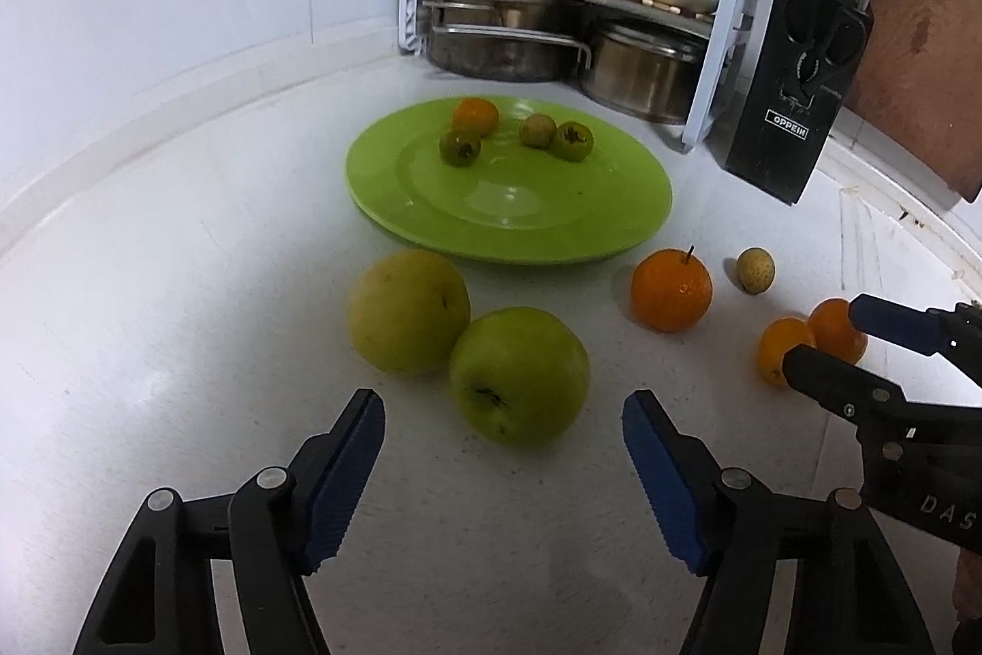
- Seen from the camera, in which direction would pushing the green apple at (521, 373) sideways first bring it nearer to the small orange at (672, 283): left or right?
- right
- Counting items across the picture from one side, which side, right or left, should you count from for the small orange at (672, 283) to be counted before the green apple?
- right
